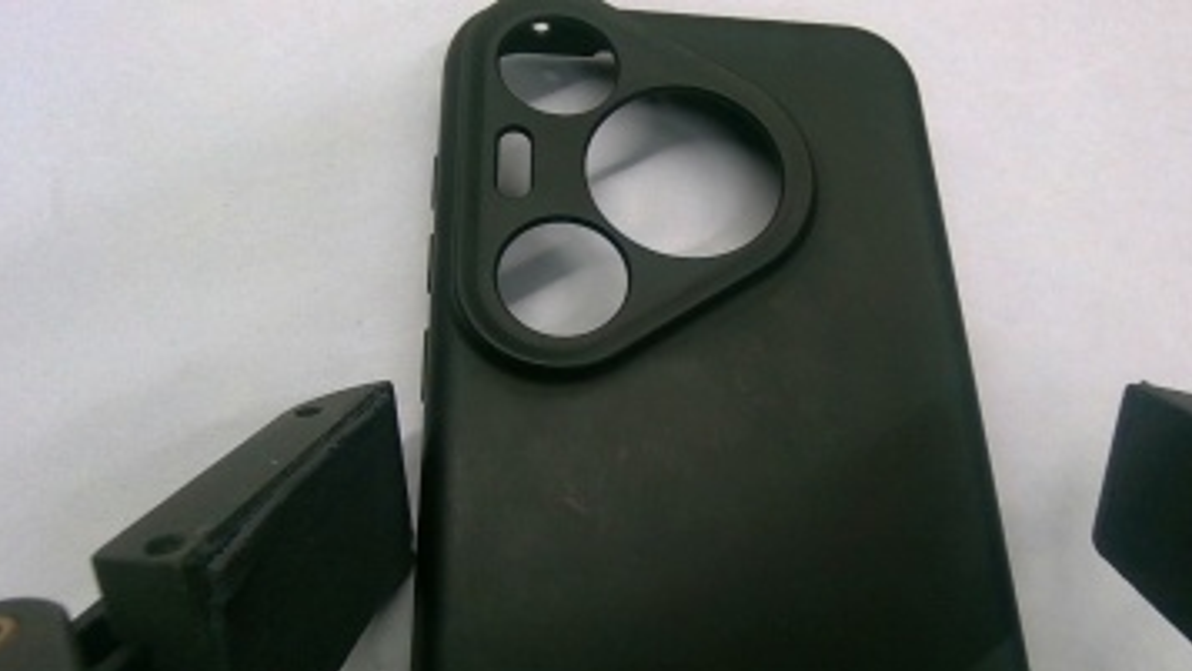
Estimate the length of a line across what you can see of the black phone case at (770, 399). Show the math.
Real size: about 7.7 cm
Edge pixels: (427, 398), (975, 401)
Apparent size = sqrt((975 - 427)^2 + (401 - 398)^2) = 548 px
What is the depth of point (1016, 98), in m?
0.138
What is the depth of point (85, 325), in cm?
10.2
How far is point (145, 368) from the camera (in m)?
0.101
